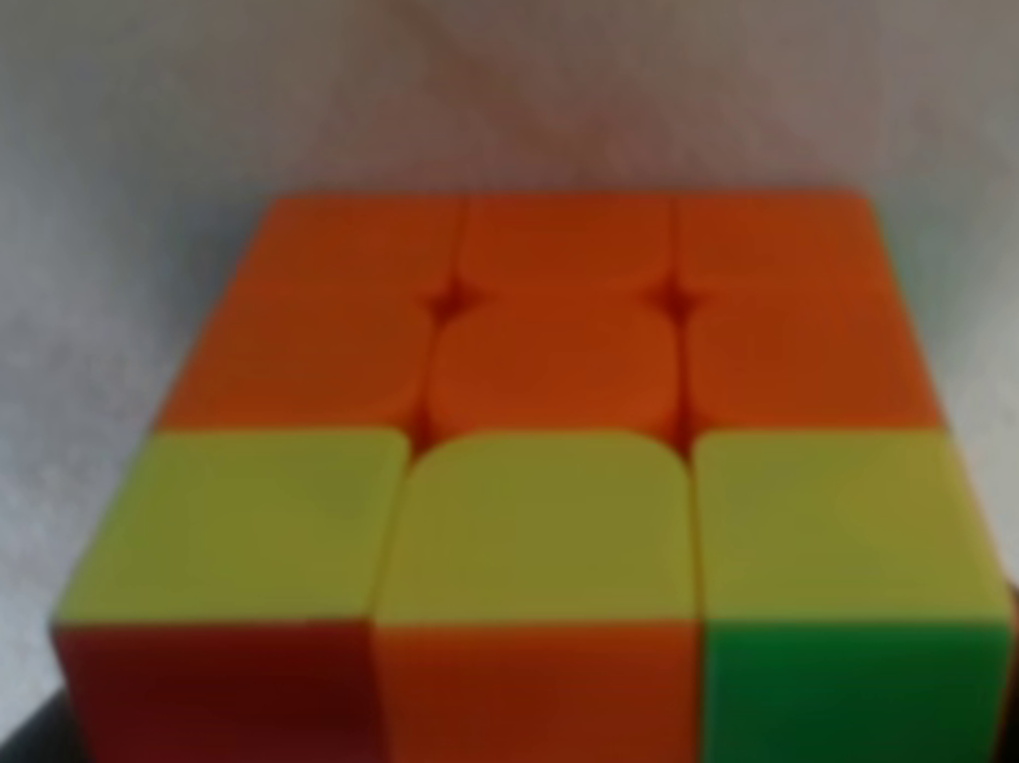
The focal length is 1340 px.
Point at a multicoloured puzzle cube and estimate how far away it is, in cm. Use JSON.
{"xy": [532, 510], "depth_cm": 9.3}
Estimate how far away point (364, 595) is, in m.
0.085
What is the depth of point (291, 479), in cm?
9.5
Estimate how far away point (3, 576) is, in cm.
14.7
